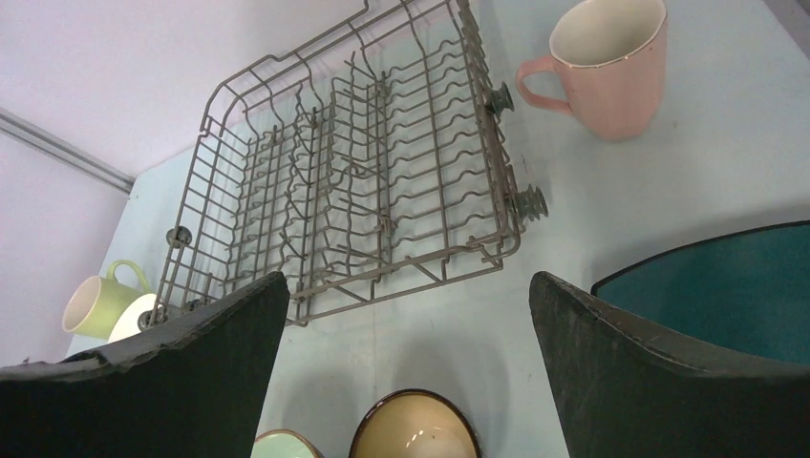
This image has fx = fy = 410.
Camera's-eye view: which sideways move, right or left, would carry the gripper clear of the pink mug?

left

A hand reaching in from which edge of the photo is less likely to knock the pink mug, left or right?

left

